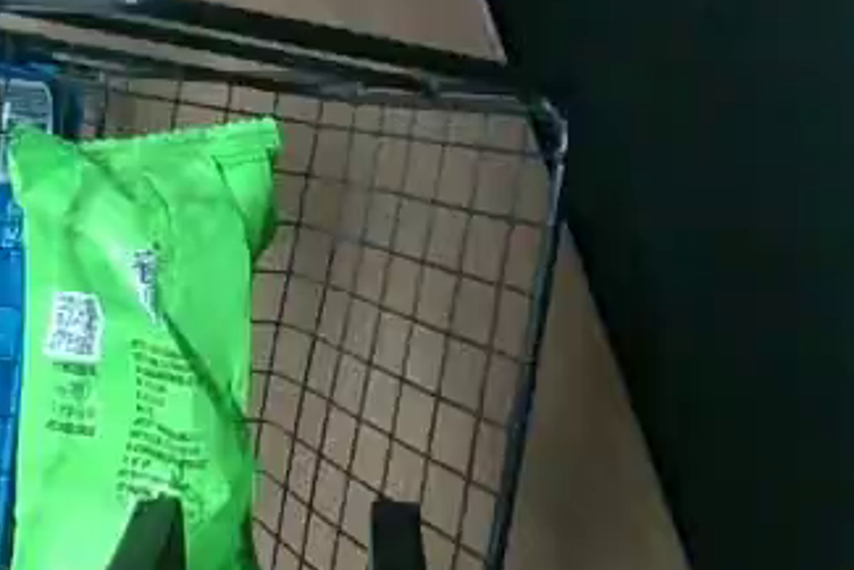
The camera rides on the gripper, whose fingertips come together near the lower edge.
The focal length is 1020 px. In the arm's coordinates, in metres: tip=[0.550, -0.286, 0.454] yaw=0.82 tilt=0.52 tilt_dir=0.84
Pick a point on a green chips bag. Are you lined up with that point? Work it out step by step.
Green chips bag: pixel (140, 369)
Going straight down, the gripper lands at: (228, 497)
Gap right in the picture: about -0.011 m
Gap up in the picture: about 0.022 m
Picture right, in the arm's axes = (cos(yaw), sin(yaw)) = (cos(0.82), sin(0.82)) = (0.682, 0.731)
Picture up, in the arm's axes = (-sin(yaw), cos(yaw)) = (-0.731, 0.682)
Move = gap right * picture right + gap up * picture up = -0.011 * (0.682, 0.731) + 0.022 * (-0.731, 0.682) = (-0.024, 0.007) m
New position = tip + move = (0.550, -0.286) + (-0.024, 0.007) = (0.526, -0.279) m
Distance to move = sqrt((-0.024)^2 + 0.007^2) = 0.025 m
Lined up (within 0.02 m)? 0.025 >= 0.02, so no
